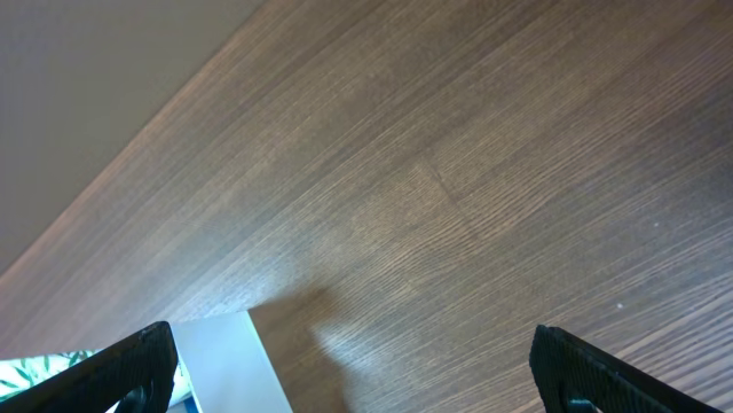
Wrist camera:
[request] Work out how far the box near (x=229, y=361) is from point (x=531, y=87). I need it in inches. Round it.
[reply] Roughly 14 inches.
[request] Work out how far point (x=159, y=208) is from point (x=478, y=376). I need it in inches. Round it.
[reply] Roughly 16 inches.
[request] Work out how far point (x=664, y=82) is from point (x=450, y=227). I need it in inches. Round it.
[reply] Roughly 8 inches.
[request] Work out how far point (x=570, y=189) is from point (x=679, y=272). I need it in inches. Round it.
[reply] Roughly 4 inches.
[request] Do you think point (x=679, y=272) or the box near (x=229, y=361) is closer to the camera?
[reply] Point (x=679, y=272).
[request] Is it point (x=664, y=82) or point (x=159, y=208) that's farther from the camera?
[reply] Point (x=159, y=208).
[request] Is point (x=531, y=87) less than 27 inches away from where the picture was taken? Return a boolean.
[reply] True
[request] Tell me how far into the scene point (x=450, y=227) sits, measured from the camera. I need it in inches. Round it.
[reply] Roughly 13 inches.
